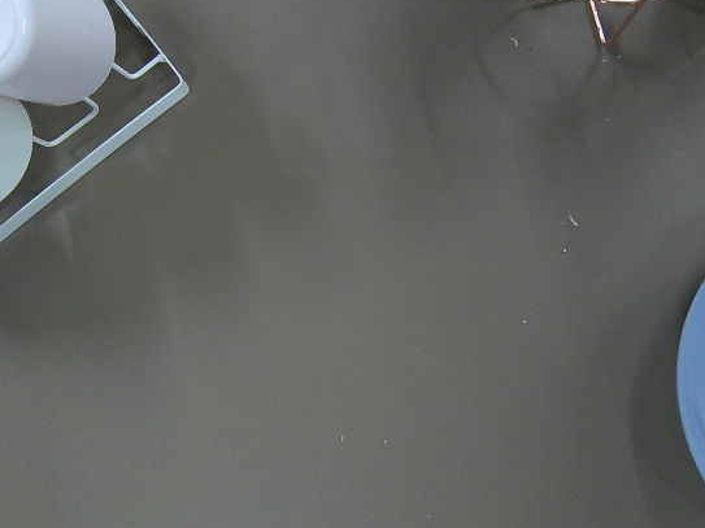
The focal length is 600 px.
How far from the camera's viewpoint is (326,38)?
416mm

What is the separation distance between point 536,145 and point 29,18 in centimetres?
29.8

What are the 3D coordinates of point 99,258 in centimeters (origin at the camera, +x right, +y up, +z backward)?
(-17.1, 0.4, -40.9)

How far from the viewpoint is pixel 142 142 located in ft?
1.369

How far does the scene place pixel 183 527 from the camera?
1.261 ft

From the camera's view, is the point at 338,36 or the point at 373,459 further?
the point at 338,36

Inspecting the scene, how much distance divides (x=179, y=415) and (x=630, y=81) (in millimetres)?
369

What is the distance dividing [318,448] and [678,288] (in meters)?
0.249

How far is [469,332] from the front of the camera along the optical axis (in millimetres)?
386

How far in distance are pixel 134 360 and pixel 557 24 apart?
36.2 centimetres

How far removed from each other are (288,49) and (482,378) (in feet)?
0.842

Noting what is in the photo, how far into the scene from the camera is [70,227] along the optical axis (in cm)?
41.3

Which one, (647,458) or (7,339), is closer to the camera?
(647,458)

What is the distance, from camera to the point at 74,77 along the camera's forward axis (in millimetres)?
315

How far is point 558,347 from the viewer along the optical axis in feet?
1.251

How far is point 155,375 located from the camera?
397 millimetres

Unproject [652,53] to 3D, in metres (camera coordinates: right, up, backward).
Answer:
(0.200, 0.140, -0.399)

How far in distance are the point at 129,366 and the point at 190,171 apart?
0.447ft

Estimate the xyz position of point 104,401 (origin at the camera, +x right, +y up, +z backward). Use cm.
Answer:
(-16.2, -9.0, -39.7)

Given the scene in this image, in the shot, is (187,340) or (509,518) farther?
(187,340)

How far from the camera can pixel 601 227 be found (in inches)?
15.29
